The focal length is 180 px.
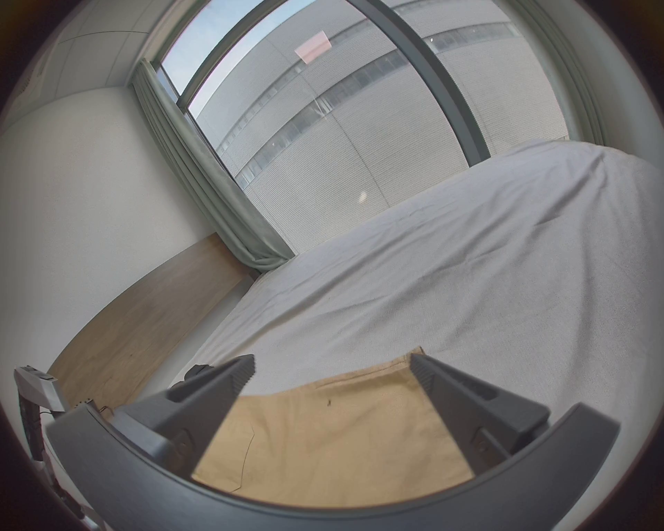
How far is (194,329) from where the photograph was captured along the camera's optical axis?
83.2 centimetres

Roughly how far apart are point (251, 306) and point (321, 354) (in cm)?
62.4

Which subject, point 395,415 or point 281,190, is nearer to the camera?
point 395,415

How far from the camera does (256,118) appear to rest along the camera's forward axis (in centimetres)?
89.2

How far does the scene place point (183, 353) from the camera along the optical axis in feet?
2.37

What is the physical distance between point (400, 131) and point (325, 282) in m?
0.90

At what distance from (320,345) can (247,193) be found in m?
1.20

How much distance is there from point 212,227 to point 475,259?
148.9cm

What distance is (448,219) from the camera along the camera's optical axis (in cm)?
42.5

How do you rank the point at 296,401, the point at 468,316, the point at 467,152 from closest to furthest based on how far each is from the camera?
the point at 468,316
the point at 296,401
the point at 467,152

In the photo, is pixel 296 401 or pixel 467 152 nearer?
pixel 296 401

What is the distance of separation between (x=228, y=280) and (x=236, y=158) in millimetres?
847

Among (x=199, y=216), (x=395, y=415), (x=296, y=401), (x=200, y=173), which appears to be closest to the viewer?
(x=395, y=415)

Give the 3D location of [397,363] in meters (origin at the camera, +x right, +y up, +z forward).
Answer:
(0.084, -0.123, 0.203)

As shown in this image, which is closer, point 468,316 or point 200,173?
point 468,316

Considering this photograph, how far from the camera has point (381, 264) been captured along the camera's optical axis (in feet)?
1.47

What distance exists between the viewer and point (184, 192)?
1.07 meters

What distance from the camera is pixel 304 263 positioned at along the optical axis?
0.90m

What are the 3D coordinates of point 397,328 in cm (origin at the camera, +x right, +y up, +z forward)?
(10.1, -9.4, 25.3)

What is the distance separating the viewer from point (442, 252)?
1.089 ft

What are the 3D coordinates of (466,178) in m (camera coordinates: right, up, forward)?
(0.561, 0.364, 0.588)

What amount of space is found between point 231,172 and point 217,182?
0.17 m

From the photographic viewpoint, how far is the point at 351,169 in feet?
3.09
